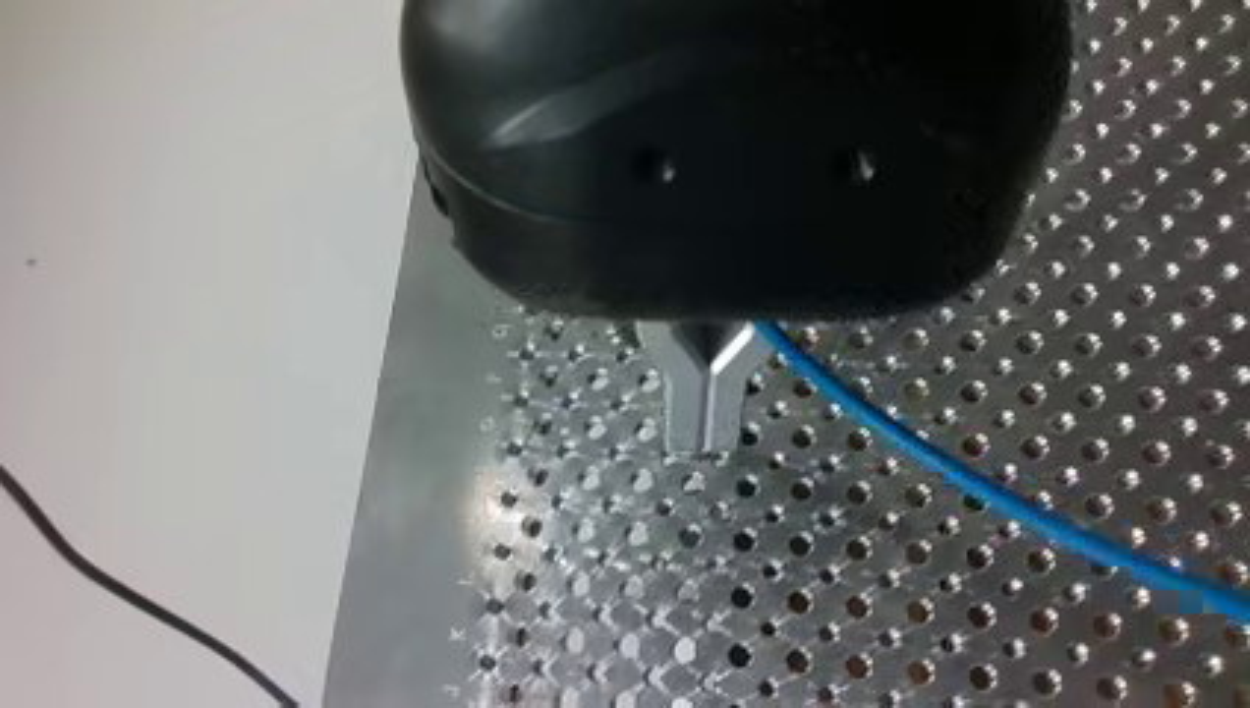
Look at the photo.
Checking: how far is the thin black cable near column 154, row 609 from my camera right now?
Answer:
About 357 mm.
